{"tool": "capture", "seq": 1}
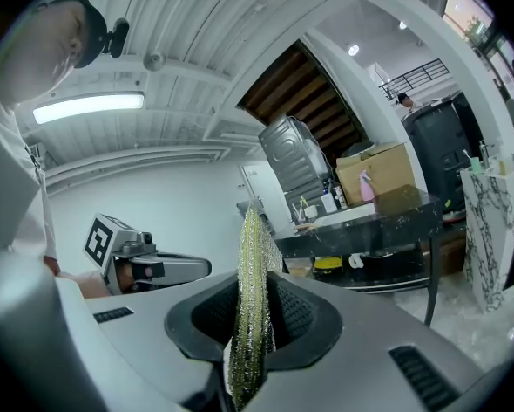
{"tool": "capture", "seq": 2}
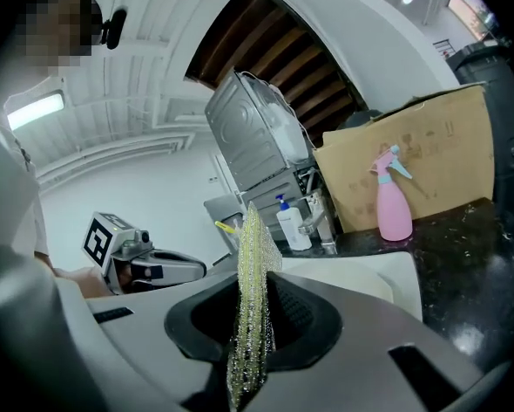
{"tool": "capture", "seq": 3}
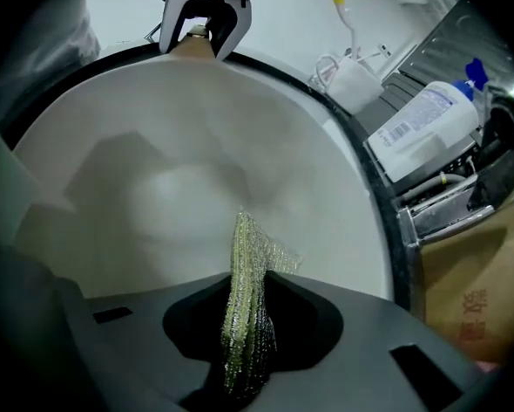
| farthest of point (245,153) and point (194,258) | point (245,153) |
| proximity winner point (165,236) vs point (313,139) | point (165,236) |
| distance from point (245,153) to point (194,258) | 0.13 m |
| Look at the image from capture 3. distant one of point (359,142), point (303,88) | point (303,88) |
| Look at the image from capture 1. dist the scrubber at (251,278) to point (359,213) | 0.92 m |
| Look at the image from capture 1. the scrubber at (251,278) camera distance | 0.08 m |
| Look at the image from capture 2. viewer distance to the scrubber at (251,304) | 0.07 m |
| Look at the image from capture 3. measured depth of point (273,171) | 0.16 m |
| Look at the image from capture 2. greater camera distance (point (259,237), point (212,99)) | point (212,99) |
